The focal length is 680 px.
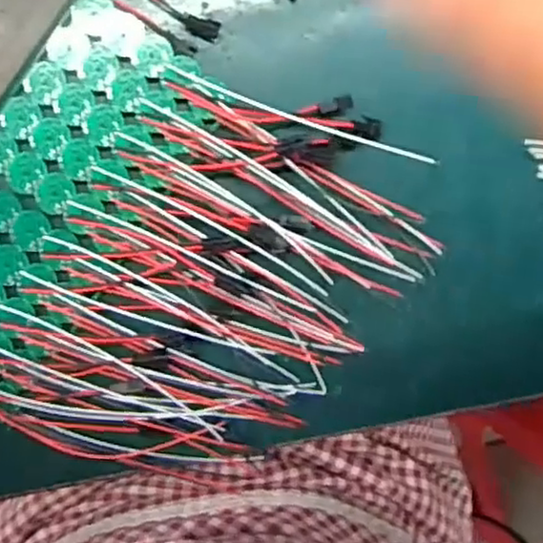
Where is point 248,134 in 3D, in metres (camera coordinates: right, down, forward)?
(-0.012, -0.072, 0.355)

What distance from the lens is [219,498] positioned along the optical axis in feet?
1.397

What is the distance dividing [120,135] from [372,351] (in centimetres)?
18.4

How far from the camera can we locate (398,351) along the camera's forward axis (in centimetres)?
39.5

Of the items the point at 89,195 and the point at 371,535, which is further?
the point at 371,535

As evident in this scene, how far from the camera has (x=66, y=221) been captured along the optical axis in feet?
1.155

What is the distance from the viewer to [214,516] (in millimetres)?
416

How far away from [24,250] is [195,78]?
128 millimetres

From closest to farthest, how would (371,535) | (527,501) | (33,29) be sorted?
(33,29)
(371,535)
(527,501)

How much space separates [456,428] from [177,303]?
0.845m

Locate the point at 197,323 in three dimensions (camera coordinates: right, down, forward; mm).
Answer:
(-40, 28, 360)

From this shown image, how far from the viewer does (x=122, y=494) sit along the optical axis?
1.409 feet

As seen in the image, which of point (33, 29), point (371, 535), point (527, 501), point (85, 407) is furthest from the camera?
point (527, 501)

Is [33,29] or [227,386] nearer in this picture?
[33,29]

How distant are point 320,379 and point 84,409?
131 mm

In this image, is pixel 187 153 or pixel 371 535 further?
pixel 371 535

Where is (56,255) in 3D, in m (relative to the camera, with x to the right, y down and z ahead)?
(-0.114, -0.009, 0.353)

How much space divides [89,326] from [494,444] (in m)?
0.882

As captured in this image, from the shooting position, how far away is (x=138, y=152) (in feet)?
1.151

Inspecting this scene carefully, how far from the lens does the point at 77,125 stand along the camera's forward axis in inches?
13.63

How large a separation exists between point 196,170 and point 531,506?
1.203 meters

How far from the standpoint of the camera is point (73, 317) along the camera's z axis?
0.358 metres

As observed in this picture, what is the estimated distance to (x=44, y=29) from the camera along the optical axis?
0.334 metres
